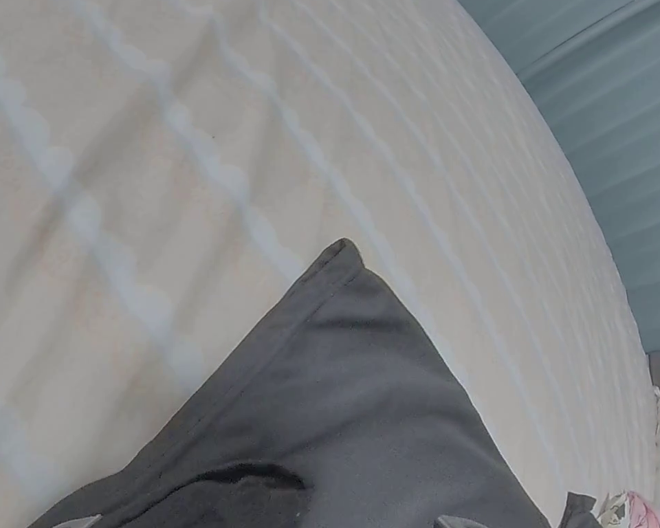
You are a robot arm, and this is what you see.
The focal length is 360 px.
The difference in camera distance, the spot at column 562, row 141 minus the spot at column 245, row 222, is 105.7 centimeters.
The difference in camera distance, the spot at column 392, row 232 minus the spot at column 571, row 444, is -11.3 centimeters.
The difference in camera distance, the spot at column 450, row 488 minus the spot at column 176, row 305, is 5.5 centimeters.
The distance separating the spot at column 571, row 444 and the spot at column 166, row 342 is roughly 48.7 centimeters.
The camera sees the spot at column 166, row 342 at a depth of 13.9 centimeters.
